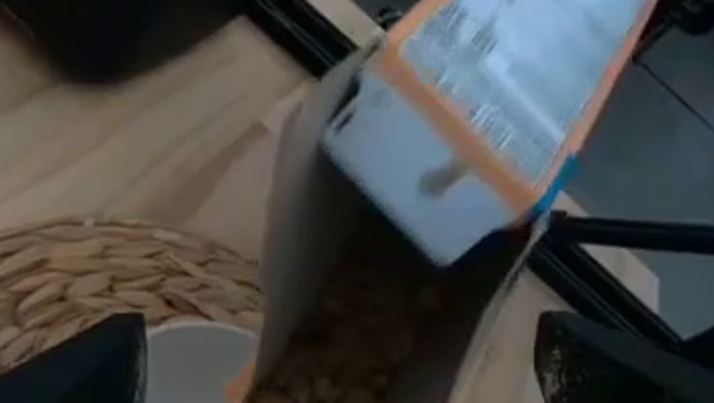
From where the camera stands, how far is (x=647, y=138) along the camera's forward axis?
3.789 meters

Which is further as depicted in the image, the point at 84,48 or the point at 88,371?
the point at 84,48

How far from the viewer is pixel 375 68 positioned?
6.64 inches

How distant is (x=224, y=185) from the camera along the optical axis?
0.511 meters

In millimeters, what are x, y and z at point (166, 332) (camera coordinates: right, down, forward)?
(-96, 66, 323)

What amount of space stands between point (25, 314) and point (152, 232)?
0.347ft

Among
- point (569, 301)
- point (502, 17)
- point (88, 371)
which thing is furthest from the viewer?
point (569, 301)

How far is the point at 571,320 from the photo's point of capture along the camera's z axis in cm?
10.4

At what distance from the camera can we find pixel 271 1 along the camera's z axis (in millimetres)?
696

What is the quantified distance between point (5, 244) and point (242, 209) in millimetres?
185

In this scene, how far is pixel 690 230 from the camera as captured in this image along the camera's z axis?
0.618 meters

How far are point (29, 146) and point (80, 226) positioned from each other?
72 mm

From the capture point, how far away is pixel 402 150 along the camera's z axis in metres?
0.171

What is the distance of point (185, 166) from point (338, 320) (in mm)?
310

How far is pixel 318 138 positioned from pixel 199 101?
1.328ft

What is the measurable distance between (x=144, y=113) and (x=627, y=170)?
3207 mm

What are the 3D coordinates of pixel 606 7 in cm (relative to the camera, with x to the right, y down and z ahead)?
(8.5, -6.7, 24.0)

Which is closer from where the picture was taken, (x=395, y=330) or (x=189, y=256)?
(x=395, y=330)

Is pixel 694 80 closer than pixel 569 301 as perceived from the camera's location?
No

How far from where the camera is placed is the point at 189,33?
0.550 m

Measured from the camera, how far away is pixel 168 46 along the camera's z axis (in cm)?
52.6

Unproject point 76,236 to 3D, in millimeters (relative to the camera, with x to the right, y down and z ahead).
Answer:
(-174, 21, 395)

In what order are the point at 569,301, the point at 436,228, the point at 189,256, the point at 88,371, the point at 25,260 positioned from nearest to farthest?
the point at 88,371, the point at 436,228, the point at 25,260, the point at 189,256, the point at 569,301
